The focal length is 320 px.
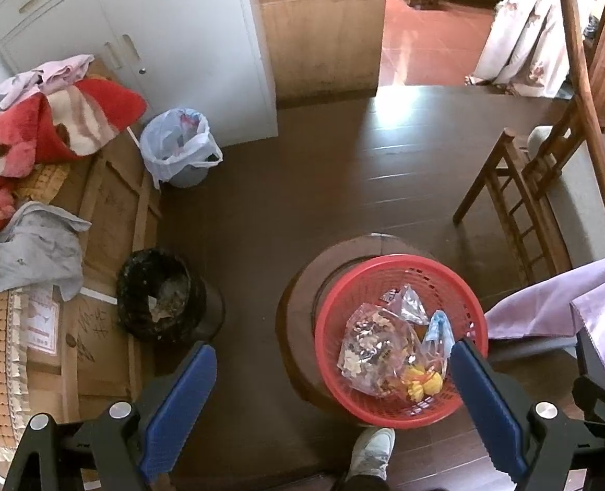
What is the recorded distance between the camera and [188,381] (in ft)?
0.297

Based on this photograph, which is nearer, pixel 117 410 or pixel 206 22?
pixel 117 410

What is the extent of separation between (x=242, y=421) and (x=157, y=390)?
0.886 metres

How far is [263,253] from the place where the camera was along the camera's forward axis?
1.036 m

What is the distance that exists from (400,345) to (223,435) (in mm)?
723

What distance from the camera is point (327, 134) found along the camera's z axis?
4.096 feet

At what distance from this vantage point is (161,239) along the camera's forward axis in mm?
1096

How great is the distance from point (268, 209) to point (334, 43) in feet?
2.697

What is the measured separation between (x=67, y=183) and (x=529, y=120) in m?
1.871

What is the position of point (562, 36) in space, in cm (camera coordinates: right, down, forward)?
(128.3, -110.6, 95.3)

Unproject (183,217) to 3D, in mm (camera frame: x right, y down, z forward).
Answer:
(-440, -103, 1125)

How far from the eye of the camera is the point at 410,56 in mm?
1744

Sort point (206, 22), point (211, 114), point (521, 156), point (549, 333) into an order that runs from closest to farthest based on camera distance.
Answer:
1. point (549, 333)
2. point (521, 156)
3. point (206, 22)
4. point (211, 114)

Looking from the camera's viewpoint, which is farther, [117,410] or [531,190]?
[531,190]

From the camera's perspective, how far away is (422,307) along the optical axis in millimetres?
415

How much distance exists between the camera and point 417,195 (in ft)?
3.549

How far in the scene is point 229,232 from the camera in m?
1.081

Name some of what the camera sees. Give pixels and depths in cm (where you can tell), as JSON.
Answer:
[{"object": "dark wood floor", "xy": [333, 183], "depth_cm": 113.6}, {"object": "red plastic basket", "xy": [365, 276], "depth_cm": 38.8}, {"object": "crumpled clear wrapper", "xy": [408, 303]}, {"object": "pale blue face mask", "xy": [439, 334], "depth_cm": 38.2}, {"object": "round wooden stool", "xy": [299, 298], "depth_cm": 55.7}]
